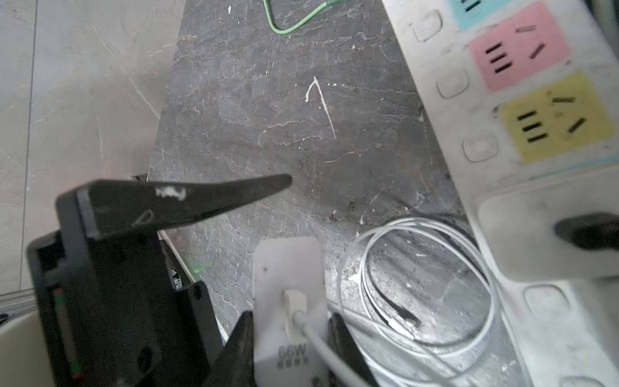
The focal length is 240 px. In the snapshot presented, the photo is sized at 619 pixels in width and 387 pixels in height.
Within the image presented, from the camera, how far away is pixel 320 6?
239 millimetres

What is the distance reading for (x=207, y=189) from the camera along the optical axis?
0.323 ft

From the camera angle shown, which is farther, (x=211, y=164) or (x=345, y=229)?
(x=211, y=164)

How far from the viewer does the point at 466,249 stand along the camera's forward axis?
0.178m

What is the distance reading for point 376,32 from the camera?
0.212 m

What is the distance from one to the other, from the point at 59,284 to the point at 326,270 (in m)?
0.198

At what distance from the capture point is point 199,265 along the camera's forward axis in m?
0.379

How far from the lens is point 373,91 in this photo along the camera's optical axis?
0.702ft

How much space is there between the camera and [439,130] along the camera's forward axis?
160 mm

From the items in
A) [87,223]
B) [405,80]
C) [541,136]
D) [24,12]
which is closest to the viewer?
[87,223]

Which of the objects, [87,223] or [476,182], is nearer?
[87,223]

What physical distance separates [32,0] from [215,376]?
58.6cm

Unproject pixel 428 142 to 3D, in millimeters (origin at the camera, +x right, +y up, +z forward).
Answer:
(92, 38, 190)

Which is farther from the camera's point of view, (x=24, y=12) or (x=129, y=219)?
(x=24, y=12)

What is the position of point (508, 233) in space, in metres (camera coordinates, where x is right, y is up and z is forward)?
(0.076, -0.014, 0.097)

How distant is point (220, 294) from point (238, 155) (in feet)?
0.639

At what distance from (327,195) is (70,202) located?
0.191 meters

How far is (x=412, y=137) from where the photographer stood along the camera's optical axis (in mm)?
197

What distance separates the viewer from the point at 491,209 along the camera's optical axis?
0.326 ft

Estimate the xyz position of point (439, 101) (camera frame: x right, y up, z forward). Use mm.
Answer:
(84, 57, 159)

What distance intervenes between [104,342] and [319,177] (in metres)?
0.197

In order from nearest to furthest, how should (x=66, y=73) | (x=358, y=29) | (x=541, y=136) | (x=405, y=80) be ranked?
(x=541, y=136), (x=405, y=80), (x=358, y=29), (x=66, y=73)

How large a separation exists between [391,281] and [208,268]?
0.914 feet
